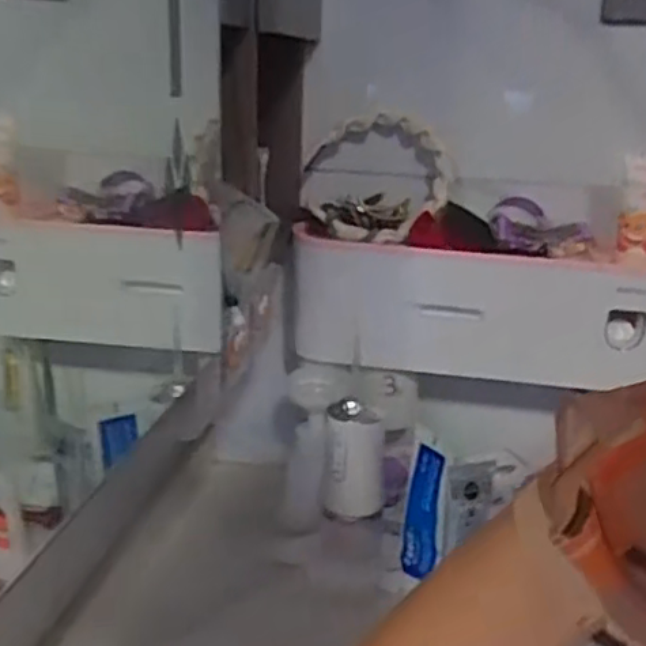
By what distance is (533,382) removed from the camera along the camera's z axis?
821 mm

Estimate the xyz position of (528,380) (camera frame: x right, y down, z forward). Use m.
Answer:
(0.211, 0.059, 0.814)

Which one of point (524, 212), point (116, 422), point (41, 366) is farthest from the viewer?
point (41, 366)

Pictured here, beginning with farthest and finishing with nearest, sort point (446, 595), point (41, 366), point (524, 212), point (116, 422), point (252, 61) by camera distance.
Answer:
point (41, 366), point (524, 212), point (116, 422), point (252, 61), point (446, 595)

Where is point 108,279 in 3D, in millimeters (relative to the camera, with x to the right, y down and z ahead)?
(-228, -46, 862)

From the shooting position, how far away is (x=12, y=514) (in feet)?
2.473

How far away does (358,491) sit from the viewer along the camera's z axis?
0.701m

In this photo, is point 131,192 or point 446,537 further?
point 131,192

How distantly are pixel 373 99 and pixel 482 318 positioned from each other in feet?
1.720

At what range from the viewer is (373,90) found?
3.880 feet

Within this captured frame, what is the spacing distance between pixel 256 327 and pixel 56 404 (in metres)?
0.390

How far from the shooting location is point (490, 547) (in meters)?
0.417

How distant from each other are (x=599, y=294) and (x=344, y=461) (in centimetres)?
30.7

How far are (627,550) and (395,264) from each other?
49.2 centimetres

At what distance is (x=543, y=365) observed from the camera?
807mm

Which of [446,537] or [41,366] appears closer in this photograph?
[446,537]

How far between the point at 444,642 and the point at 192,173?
65.1 cm

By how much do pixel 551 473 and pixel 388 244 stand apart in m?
0.477

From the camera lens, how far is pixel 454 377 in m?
0.839

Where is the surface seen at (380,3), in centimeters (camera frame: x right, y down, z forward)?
(7.7, -43.0, 109.2)

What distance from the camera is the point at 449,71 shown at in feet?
4.624

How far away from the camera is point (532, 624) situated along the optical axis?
1.303ft

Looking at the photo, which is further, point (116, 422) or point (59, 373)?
point (59, 373)
